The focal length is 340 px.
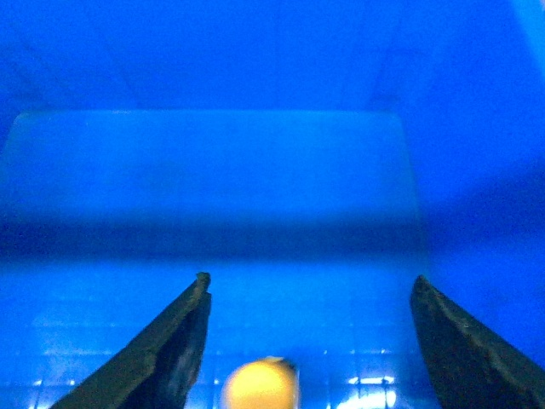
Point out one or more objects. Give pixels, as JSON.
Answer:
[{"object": "blurred yellow button", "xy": [260, 386]}]

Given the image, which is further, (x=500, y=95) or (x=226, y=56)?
(x=226, y=56)

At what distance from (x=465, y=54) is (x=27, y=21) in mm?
331

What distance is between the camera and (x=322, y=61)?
0.978ft

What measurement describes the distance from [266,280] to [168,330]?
0.22 m

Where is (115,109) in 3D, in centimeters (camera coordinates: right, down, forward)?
(-17.2, -10.6, 35.5)

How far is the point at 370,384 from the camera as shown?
0.839ft

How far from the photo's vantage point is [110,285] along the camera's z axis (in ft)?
0.94

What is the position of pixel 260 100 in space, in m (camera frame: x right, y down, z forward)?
(-0.019, -0.111, 0.344)

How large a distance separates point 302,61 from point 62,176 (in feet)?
0.84

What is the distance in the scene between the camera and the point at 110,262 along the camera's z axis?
0.29m

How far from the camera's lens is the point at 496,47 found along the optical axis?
208mm

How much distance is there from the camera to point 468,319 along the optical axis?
0.267 ft

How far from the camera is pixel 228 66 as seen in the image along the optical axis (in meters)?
0.30

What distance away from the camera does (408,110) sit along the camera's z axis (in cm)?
33.8

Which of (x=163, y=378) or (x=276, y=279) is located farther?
(x=276, y=279)

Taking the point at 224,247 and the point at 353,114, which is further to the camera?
the point at 353,114

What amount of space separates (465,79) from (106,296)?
1.064 feet
